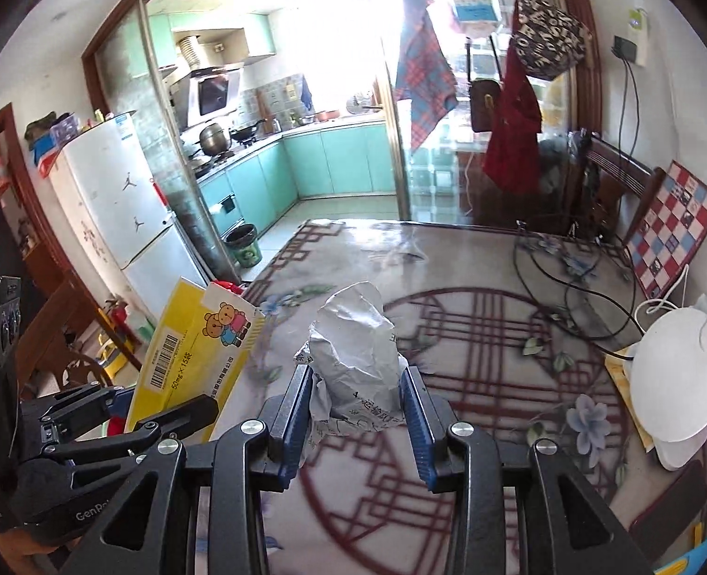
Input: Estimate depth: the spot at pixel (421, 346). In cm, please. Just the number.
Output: 39
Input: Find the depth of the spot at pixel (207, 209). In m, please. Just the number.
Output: 1.63
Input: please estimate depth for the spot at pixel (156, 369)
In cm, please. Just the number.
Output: 15
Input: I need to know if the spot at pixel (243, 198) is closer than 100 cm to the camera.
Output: no
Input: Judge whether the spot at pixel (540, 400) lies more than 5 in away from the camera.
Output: yes
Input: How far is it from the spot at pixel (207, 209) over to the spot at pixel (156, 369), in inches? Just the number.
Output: 70
